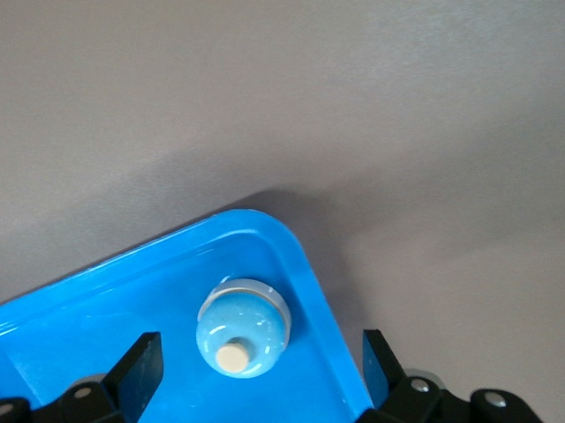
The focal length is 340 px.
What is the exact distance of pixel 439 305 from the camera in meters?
0.229

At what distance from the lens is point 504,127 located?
0.195 meters

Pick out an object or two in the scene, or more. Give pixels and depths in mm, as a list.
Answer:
- bell [243, 328]: 209 mm

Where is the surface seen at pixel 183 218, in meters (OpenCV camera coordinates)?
(-0.069, 0.004, 0.233)

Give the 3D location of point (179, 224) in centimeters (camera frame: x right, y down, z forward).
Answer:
(-7.2, 0.8, 23.5)

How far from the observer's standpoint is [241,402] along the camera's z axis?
0.267 m

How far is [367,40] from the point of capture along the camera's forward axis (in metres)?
0.192

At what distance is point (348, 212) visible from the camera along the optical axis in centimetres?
21.9

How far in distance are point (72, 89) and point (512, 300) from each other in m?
0.317

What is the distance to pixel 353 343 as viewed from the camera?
0.244 m

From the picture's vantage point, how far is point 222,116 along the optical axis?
21.2cm

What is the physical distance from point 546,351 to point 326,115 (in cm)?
21.6

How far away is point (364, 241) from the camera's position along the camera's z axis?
223 millimetres

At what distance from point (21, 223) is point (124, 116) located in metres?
0.118

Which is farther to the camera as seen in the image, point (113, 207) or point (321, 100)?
point (113, 207)

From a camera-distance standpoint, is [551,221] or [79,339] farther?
[79,339]

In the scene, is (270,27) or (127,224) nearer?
(270,27)

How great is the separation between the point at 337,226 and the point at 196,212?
9.5 cm
